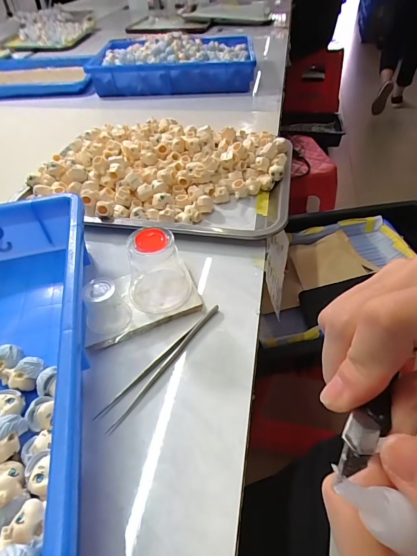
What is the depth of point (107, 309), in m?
0.273
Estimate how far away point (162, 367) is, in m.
0.274
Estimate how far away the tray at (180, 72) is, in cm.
79.9
